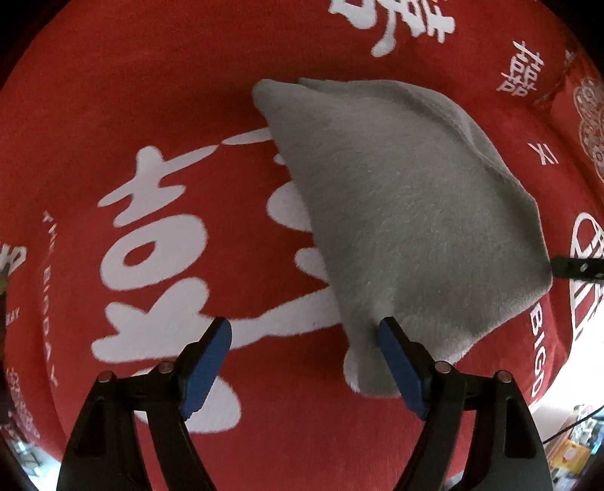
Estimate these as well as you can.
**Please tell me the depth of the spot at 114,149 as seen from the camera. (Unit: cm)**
19.0 cm

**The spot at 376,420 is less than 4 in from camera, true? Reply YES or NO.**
NO

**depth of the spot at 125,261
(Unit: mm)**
186 mm

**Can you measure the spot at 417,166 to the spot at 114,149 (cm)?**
31.8 cm

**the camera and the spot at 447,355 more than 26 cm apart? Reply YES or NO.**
NO

